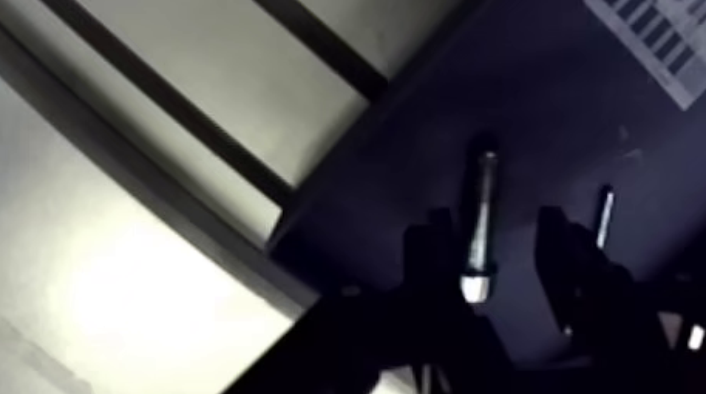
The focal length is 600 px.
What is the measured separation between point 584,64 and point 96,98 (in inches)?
6.44

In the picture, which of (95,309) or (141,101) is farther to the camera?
(95,309)

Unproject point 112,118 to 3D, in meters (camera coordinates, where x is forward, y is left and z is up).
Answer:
(0.198, 0.086, 0.027)

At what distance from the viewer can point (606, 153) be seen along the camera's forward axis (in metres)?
0.176

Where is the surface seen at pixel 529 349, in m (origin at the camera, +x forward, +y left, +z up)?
(0.214, -0.066, -0.059)

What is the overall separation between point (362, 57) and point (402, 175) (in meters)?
0.039

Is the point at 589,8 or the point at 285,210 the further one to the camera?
the point at 285,210

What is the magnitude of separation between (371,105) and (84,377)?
18.1 cm

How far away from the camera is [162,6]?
0.177 meters

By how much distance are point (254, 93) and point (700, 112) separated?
145mm

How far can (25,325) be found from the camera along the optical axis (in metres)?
0.231

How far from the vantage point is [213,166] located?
0.662 ft

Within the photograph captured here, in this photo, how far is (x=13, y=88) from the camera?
18.0 centimetres

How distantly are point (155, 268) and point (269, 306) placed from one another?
0.144ft

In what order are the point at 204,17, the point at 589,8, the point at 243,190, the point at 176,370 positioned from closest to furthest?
1. the point at 589,8
2. the point at 204,17
3. the point at 243,190
4. the point at 176,370

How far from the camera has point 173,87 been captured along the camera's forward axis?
0.641 ft

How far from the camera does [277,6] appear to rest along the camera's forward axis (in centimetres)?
17.7

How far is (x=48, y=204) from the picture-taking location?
0.655 feet

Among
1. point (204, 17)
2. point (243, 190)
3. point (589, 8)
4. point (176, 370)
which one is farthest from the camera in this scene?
point (176, 370)

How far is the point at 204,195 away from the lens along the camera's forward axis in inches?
8.18

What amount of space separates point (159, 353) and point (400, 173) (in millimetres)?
124

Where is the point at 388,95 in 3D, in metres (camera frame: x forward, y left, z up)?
(0.161, -0.010, 0.028)
